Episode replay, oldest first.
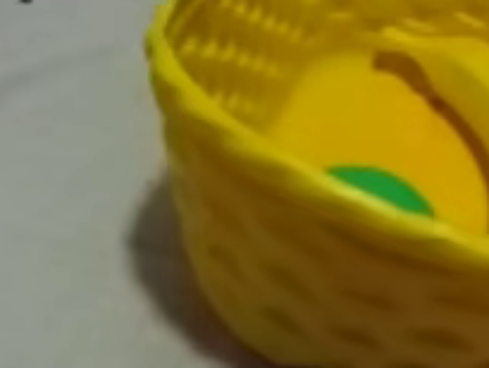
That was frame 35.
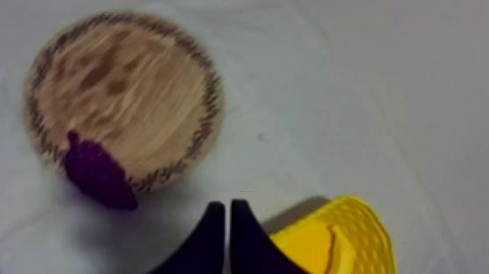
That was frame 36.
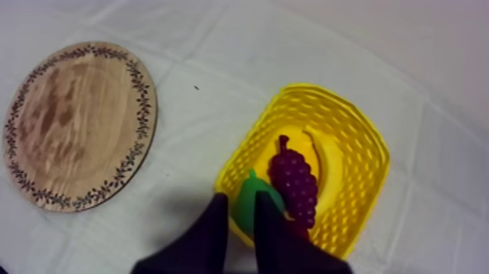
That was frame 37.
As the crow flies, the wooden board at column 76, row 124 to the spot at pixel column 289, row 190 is 34.3 centimetres.
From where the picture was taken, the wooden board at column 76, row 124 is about 39.1 centimetres away.
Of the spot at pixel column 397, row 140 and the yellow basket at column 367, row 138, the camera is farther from the spot at pixel column 397, row 140.
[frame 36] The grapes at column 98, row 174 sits 37.9 centimetres from the camera.
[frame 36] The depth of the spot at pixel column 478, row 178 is 57.3 centimetres.
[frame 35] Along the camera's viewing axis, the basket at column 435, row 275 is 23.4 centimetres out.
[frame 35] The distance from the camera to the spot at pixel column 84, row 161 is 37.1 centimetres.
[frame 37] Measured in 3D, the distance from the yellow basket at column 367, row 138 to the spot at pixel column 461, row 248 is 32.4 centimetres.
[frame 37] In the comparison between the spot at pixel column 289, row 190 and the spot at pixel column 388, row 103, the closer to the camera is the spot at pixel column 289, row 190.
